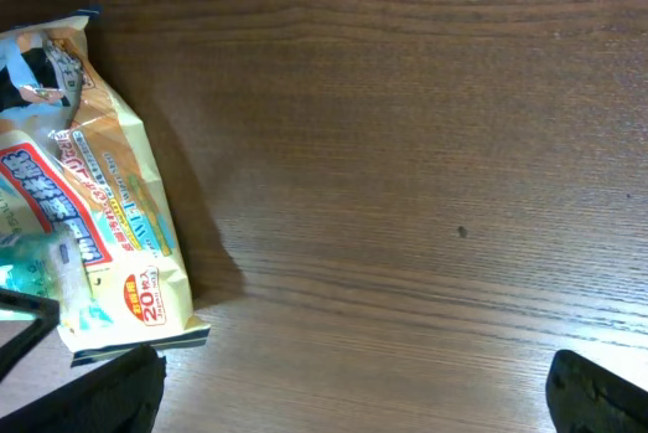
> Relative to the yellow packet located at <57, 161>, is steering to the right a move away from or toward it?
away from
> If you pan a magnifier downward starting at the photo's top edge, which of the yellow packet located at <57, 161> or the green packet located at <19, 262> does it pass over first?
the yellow packet
> Suppose two copies of the yellow packet located at <57, 161> slid sideways at the same speed in opposite directions. Which way, right or left, is the one that exits the photo last going?
right
> Suppose the green packet located at <19, 262> was the goal and the gripper had been traveling to the right as the camera sees it. Has it stopped short or overshot?
overshot
